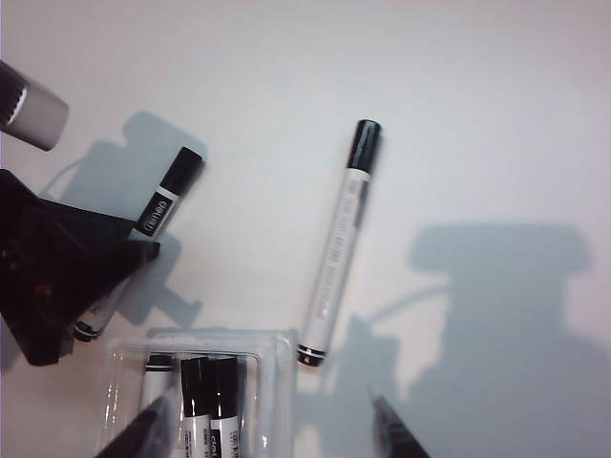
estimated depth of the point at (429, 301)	0.24 metres
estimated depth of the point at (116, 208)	0.32 metres
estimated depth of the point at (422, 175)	0.26 metres
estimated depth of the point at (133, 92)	0.34 metres
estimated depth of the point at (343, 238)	0.26 metres
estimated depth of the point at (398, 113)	0.27 metres
